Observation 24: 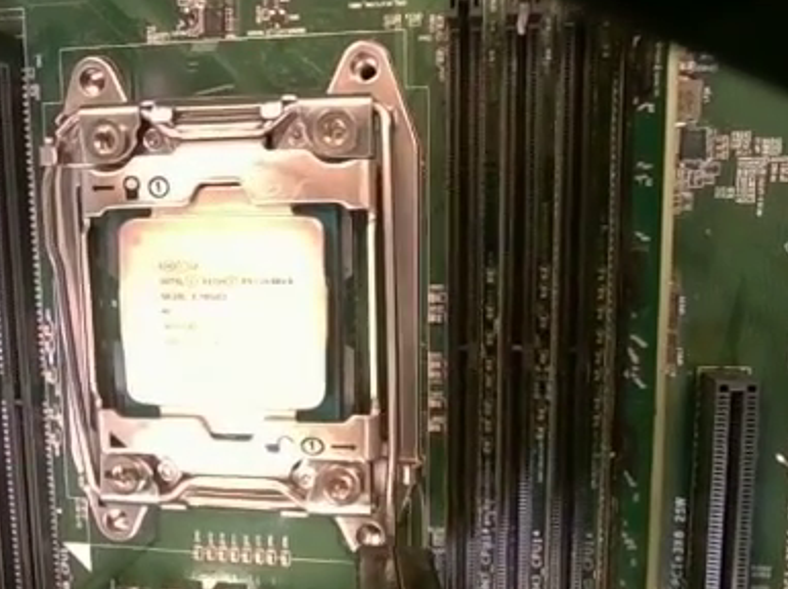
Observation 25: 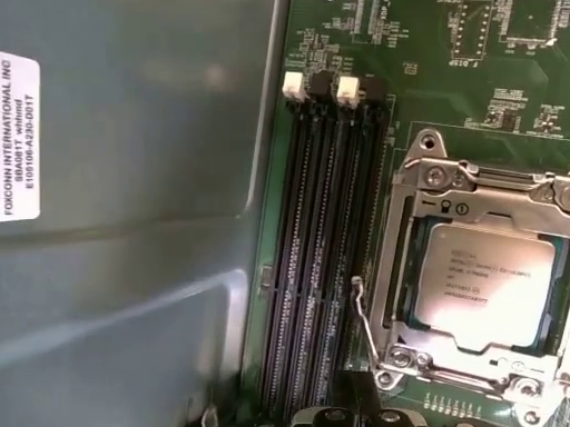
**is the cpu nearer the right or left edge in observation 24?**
left

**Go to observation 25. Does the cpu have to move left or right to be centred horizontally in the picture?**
left

